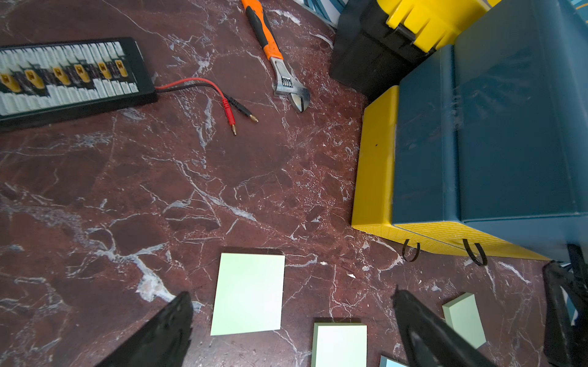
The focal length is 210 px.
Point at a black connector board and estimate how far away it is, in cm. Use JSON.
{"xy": [62, 80], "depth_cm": 20.0}
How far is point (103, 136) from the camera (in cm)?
21.9
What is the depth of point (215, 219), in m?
0.246
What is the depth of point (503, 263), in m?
0.459
